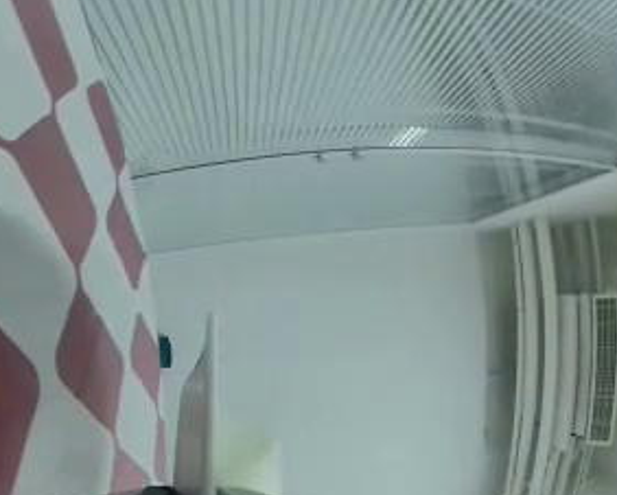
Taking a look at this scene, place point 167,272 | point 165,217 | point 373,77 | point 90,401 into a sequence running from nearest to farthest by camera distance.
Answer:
point 90,401 < point 373,77 < point 165,217 < point 167,272

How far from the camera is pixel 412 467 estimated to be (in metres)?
2.27

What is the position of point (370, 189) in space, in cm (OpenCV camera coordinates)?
(25.3, -23.5, 142.6)

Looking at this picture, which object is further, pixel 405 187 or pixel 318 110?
pixel 405 187

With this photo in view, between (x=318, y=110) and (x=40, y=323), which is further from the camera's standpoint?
(x=318, y=110)

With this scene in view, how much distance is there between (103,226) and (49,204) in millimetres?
80

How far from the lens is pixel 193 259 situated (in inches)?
81.52

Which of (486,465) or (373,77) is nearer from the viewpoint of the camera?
(373,77)

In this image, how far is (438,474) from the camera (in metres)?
2.32

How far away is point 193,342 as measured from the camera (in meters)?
2.02

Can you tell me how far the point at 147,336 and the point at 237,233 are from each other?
5.097 feet

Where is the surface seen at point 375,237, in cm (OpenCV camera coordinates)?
(45.3, -7.1, 238.1)

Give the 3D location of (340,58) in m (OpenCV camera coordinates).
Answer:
(0.073, -0.349, 0.623)

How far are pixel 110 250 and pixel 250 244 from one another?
193.0 cm

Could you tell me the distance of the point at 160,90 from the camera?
1.899ft

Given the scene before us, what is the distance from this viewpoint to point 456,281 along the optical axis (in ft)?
8.31

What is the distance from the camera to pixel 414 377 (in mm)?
2360

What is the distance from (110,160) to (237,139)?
23.57 inches

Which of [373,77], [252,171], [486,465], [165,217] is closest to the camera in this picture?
[373,77]

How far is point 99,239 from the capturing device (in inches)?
8.86

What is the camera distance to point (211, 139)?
0.81m

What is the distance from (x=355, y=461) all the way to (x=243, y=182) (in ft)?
6.98

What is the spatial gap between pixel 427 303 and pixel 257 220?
146.5 centimetres
